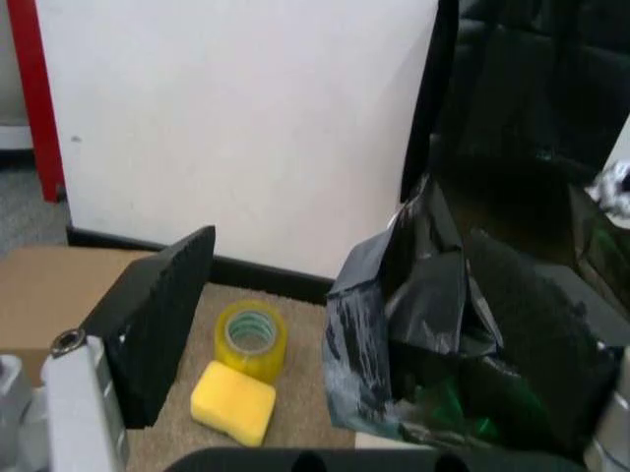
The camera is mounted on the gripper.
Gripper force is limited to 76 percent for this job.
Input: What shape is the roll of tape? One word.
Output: Round
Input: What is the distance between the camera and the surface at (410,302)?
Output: 261 millimeters
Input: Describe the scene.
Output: A roll of yellow tape and a yellow sponge-like block lie on a brownish surface between dark gripper fingers. Crumpled black plastic is on the right, and a large plain white panel stands behind. Part of a brown cardboard-like surface is on the left.
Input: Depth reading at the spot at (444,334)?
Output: 237 millimeters
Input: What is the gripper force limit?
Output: The gripper force limit is 76 percent.
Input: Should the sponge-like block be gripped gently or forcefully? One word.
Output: Gently
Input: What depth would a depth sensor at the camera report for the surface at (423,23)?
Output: 495 millimeters
